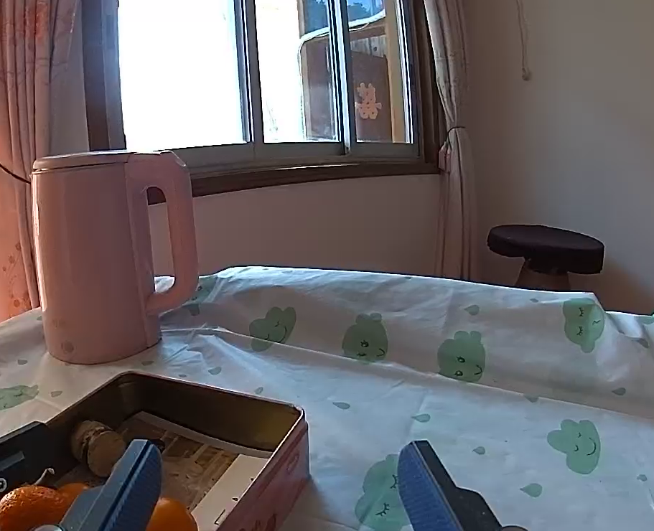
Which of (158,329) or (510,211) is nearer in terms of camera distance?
(158,329)

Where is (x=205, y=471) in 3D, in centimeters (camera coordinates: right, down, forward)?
(-7.6, 13.0, 25.0)

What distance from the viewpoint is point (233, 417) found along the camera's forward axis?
0.271 m

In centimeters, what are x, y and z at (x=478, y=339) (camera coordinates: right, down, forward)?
(13.5, 6.2, 37.1)

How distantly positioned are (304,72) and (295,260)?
796mm

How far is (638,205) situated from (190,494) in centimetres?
247.3

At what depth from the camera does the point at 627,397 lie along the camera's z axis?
300 millimetres

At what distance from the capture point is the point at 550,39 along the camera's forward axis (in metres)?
2.009

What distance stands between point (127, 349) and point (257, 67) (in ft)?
4.338

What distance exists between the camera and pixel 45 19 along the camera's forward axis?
75.8 cm

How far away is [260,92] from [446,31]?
1188 mm

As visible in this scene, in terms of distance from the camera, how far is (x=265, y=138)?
159.8 cm

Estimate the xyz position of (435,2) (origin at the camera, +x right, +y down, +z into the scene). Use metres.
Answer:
(0.599, -1.402, 1.984)

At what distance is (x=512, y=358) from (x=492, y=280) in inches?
84.29

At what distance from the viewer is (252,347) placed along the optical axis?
0.415 meters

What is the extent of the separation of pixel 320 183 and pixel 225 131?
42.2 cm

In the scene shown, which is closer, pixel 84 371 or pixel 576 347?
pixel 576 347

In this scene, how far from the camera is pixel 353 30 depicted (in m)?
1.902

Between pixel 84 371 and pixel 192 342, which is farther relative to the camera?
pixel 192 342

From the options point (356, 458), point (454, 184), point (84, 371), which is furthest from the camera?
point (454, 184)

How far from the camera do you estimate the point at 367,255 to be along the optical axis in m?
1.960

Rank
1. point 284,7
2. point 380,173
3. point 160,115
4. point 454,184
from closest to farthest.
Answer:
point 160,115
point 284,7
point 380,173
point 454,184

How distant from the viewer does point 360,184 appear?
1.862 m
